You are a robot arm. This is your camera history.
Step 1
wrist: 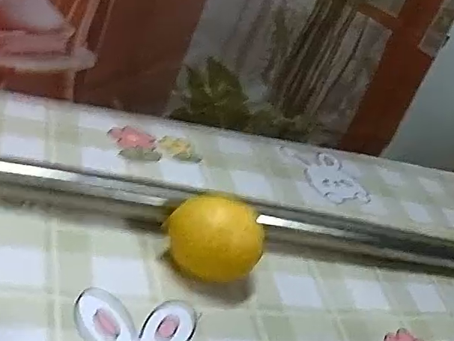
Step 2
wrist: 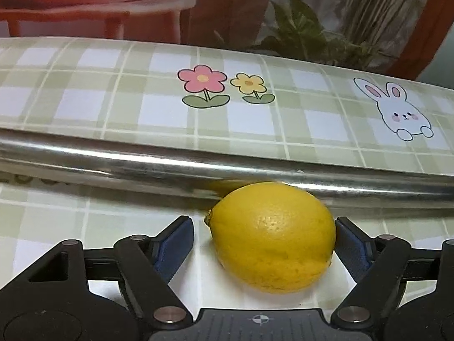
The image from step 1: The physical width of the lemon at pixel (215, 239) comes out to 6.2cm.
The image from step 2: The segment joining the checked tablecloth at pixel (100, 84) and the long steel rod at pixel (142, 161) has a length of 10.3cm.
